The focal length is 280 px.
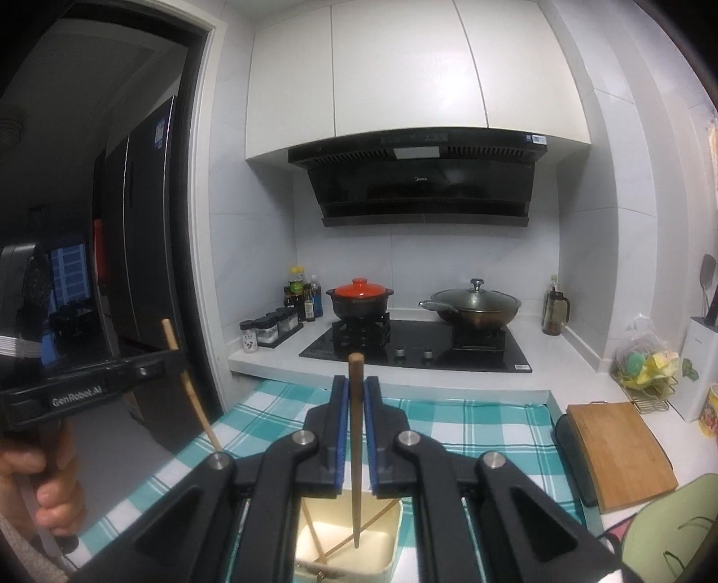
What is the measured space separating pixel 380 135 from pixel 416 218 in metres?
0.460

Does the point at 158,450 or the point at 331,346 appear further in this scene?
the point at 158,450

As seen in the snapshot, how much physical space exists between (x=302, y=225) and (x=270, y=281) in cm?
36.0

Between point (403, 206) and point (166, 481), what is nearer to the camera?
point (166, 481)

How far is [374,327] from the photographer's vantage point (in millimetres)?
1017

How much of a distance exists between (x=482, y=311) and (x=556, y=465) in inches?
19.53

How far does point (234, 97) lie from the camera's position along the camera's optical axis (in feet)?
2.505

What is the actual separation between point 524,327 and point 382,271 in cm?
70.0

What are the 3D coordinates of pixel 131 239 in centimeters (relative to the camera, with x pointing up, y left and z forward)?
(31.5, 99.4, 90.2)

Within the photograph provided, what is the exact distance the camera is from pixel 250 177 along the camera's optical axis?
95.8 centimetres

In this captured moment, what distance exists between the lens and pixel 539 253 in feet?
3.283

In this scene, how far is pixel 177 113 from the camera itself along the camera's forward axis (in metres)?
0.639

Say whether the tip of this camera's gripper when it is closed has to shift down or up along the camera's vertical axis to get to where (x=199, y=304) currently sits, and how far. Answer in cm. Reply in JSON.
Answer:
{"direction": "up", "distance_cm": 5.4}

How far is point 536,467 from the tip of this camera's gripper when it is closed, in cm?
55.9

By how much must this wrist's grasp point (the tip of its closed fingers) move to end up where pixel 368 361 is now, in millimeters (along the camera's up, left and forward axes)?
(-124, -44, 728)

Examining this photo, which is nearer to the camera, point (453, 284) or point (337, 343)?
point (337, 343)

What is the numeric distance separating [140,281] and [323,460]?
1.272 m

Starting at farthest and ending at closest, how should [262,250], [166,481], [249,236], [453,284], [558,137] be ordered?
[453,284] → [262,250] → [249,236] → [558,137] → [166,481]

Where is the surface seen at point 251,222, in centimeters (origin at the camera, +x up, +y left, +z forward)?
(34.9, 40.5, 100.0)

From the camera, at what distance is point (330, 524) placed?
0.347 metres

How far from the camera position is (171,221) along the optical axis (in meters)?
0.749

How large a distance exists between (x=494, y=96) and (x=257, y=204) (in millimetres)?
976

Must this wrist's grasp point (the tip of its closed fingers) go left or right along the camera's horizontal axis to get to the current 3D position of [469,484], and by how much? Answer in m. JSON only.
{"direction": "right", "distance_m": 0.034}

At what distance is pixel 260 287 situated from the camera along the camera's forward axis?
1090 millimetres

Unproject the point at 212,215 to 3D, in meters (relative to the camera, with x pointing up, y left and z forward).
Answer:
(0.318, 0.472, 0.795)

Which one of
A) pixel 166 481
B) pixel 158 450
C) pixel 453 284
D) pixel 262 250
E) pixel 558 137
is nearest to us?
pixel 166 481

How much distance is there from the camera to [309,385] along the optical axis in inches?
32.03
